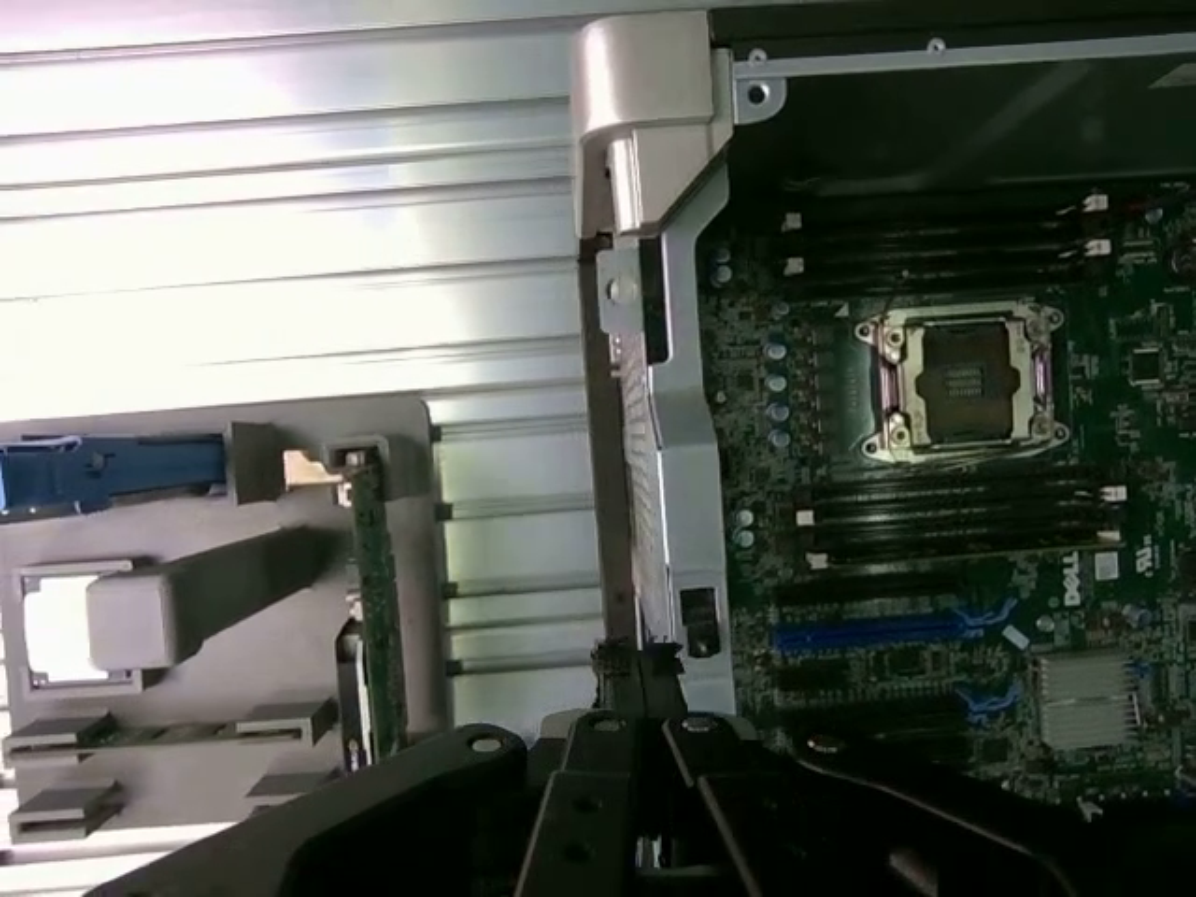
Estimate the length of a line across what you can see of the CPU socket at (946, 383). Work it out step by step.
True span ≈ 8.6 cm
Opposite edges: (875, 388), (1050, 377)
Apparent span = √((1050 - 875)² + (388 - 377)²) = 175 px
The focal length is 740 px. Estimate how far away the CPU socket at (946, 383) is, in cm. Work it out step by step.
Depth = focal length · true span / apparent span = 740 · 8.6 / 175 = 36.4 cm
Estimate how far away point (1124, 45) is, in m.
0.20
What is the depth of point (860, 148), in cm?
29.4
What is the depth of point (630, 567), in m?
0.36
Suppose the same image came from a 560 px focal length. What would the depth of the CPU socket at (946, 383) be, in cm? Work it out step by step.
Depth = focal length · true span / apparent span = 560 · 8.6 / 175 = 27.5 cm
